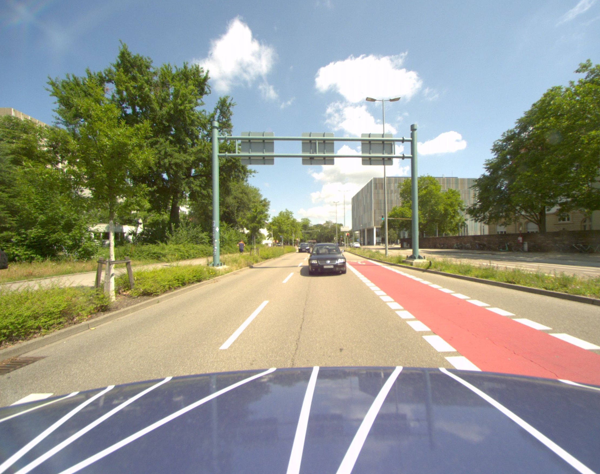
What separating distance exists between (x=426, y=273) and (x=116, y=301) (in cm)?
1112

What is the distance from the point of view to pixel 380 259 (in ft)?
53.0

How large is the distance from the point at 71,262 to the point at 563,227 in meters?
61.6

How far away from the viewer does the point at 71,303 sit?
5.41m

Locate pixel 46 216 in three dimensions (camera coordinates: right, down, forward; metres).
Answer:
(-12.54, -0.98, 13.18)

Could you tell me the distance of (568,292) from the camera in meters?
5.55

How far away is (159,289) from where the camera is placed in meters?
7.47

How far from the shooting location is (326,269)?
1057cm

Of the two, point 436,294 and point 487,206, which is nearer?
point 436,294

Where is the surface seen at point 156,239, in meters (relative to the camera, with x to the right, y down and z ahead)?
(-12.93, 0.25, 23.29)

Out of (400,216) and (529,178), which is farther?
(400,216)

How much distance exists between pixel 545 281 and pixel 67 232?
2146 centimetres

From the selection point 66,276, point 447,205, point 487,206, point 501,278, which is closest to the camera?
point 501,278

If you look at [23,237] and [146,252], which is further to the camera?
[146,252]

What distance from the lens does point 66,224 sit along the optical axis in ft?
46.2

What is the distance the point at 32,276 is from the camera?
10598mm

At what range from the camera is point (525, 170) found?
2307cm

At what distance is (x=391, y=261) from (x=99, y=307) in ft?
45.1

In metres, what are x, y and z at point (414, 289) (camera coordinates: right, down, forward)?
(3.69, 1.70, 7.57)

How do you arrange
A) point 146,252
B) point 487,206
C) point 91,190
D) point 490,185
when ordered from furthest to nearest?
point 487,206
point 490,185
point 146,252
point 91,190

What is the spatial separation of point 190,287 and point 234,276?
334 cm

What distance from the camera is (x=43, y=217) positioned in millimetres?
13125

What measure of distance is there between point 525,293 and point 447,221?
53.2 m
